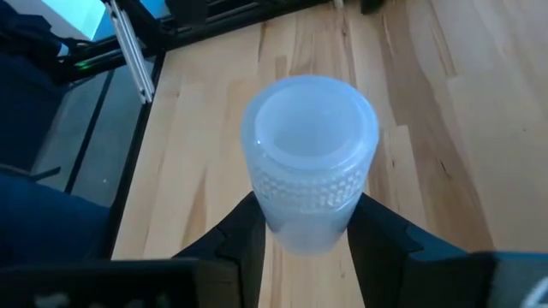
Measured from the camera, the closer of the spot at pixel <305, 49> and the spot at pixel <123, 103> is the spot at pixel <305, 49>.
Taking depth into account, the spot at pixel <123, 103> and the spot at pixel <401, 130> are 44.6 cm apart.
The camera is separated from the spot at pixel <494, 58> by 27.7 cm.
The spot at pixel <210, 215> sits 31.7 cm from the camera.
The 3D distance between the spot at pixel <480, 120> and the spot at pixel <494, 58> comes to 7.3 cm.
Between the spot at pixel <61, 175> and the spot at pixel <480, 120>, the object deeper in the scene is the spot at pixel <61, 175>.
